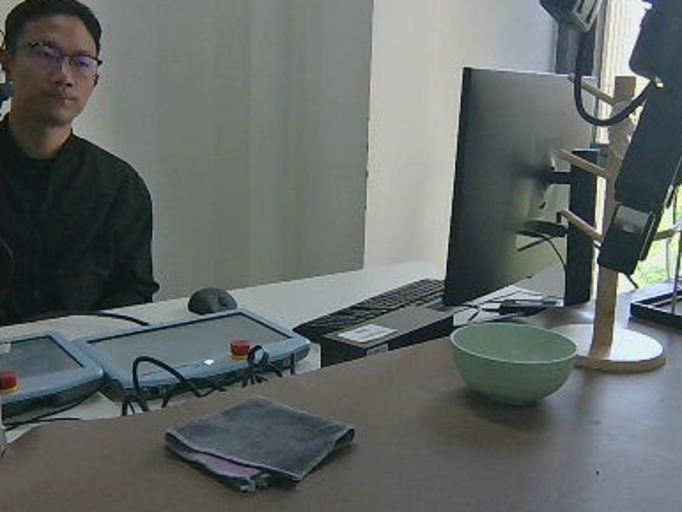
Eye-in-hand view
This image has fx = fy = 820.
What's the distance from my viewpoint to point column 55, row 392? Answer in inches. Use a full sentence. Looking through the camera, point column 55, row 392 is about 42.2 inches away.
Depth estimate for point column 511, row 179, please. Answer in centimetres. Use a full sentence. Point column 511, row 179 appears at a camera distance of 117.5 centimetres.
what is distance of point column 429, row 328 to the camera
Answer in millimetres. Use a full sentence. In camera coordinates, point column 429, row 328 has a depth of 1244 millimetres.
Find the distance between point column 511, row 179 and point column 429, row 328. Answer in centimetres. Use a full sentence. The direct distance between point column 511, row 179 and point column 429, row 328 works out to 25.6 centimetres.
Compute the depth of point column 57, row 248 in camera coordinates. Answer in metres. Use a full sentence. Looking through the camera, point column 57, row 248 is about 1.640 metres away.
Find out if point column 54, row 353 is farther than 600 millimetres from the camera yes
